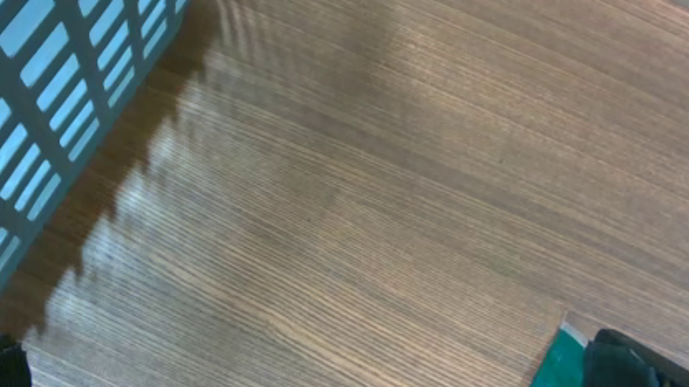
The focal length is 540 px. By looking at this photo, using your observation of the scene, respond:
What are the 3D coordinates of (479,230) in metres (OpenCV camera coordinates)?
(0.087, 0.024, 0.358)

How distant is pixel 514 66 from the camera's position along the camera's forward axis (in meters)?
0.405

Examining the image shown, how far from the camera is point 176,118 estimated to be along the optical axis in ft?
1.132

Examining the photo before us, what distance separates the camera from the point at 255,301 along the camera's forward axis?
12.51 inches

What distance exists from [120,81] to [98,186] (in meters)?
0.074

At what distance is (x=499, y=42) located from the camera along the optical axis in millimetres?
410

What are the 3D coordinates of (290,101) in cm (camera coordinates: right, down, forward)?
(-3.7, -6.3, 36.4)

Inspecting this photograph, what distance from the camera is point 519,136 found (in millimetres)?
387

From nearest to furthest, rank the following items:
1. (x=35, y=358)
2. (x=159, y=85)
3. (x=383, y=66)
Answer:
1. (x=35, y=358)
2. (x=159, y=85)
3. (x=383, y=66)

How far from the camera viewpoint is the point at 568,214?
37.4 cm

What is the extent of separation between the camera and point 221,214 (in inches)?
13.01

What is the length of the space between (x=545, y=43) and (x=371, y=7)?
0.449ft

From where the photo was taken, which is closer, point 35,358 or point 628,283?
point 35,358

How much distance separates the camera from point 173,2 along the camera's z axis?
0.303 m

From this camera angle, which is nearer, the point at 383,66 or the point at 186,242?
the point at 186,242

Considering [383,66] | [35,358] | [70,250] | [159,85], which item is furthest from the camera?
[383,66]

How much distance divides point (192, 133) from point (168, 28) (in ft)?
0.220

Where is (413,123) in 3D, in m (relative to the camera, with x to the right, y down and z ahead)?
(0.047, -0.049, 0.375)

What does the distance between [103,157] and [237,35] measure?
0.126 m

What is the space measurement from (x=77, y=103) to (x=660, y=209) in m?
0.378

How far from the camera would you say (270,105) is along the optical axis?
360 mm

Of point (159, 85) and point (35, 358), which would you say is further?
point (159, 85)

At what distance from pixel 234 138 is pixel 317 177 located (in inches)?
2.37
